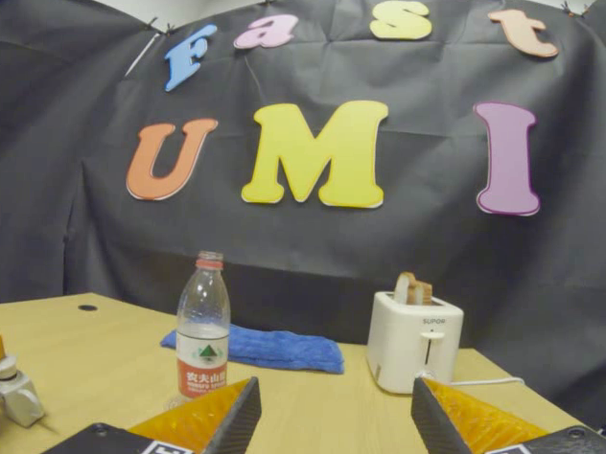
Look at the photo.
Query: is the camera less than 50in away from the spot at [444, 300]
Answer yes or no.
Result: yes
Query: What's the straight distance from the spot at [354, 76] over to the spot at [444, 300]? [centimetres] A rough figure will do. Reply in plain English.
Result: The straight-line distance between the spot at [354, 76] and the spot at [444, 300] is 70cm.
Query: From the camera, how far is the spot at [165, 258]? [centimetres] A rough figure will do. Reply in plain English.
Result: The depth of the spot at [165, 258] is 81cm.
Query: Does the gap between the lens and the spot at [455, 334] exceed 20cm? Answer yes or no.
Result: yes
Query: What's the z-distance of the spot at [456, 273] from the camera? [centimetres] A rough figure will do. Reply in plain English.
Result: Relative to the camera, the spot at [456, 273] sits at a depth of 63cm.
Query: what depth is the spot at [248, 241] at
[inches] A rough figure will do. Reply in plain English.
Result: The spot at [248, 241] lies at roughly 30in from the camera.
